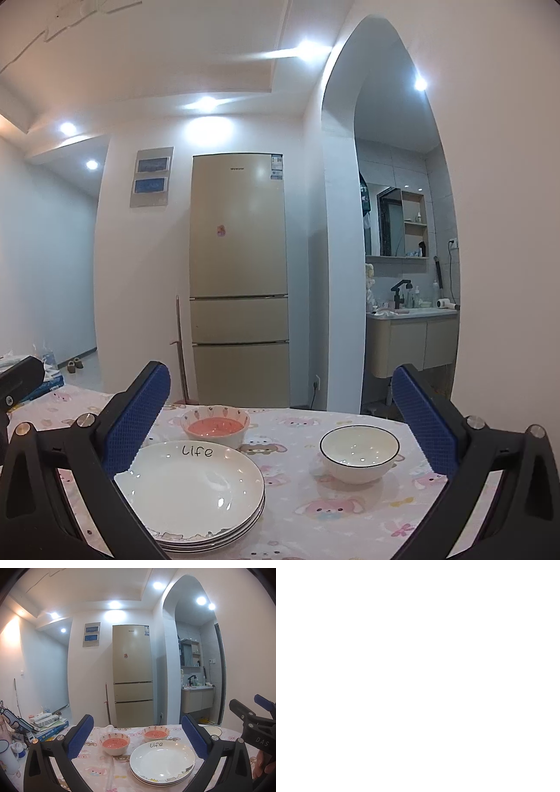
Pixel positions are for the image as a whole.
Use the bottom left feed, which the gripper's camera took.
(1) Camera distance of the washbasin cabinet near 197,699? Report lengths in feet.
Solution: roughly 5.3 ft
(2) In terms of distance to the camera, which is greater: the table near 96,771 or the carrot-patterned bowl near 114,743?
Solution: the carrot-patterned bowl
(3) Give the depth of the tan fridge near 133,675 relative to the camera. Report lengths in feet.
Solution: roughly 4.4 ft
